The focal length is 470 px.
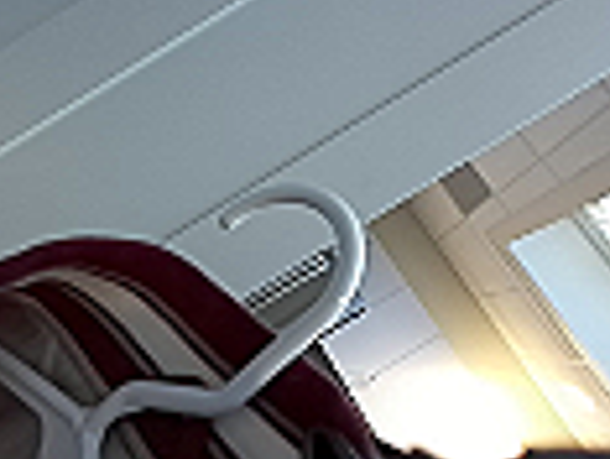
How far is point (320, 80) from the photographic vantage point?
1.824 feet

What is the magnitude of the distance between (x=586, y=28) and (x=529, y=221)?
2541 millimetres

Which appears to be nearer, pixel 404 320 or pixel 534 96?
pixel 534 96

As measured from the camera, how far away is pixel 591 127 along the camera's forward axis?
218.9 cm

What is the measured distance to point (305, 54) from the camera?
553 millimetres

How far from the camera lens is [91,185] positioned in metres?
0.546

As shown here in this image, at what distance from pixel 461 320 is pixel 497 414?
0.819 m

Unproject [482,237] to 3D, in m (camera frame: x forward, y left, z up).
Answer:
(3.428, -1.230, -0.059)

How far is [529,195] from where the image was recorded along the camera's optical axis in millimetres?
2776

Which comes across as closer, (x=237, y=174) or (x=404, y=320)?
(x=237, y=174)

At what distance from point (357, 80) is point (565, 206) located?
2.395 m

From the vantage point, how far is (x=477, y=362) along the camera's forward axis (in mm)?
3955

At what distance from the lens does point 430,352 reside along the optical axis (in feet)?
12.980

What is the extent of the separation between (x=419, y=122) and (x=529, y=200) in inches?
98.56

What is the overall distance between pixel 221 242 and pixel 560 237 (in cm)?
316.2

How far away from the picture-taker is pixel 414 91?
1.838 feet

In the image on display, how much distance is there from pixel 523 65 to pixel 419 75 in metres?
0.116

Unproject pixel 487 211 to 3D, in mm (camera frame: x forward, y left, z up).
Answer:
(3209, -1181, 115)

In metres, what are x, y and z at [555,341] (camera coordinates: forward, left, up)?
(3.392, -1.714, -0.779)

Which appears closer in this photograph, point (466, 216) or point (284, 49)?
point (284, 49)

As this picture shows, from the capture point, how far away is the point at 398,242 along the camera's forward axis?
4041 mm
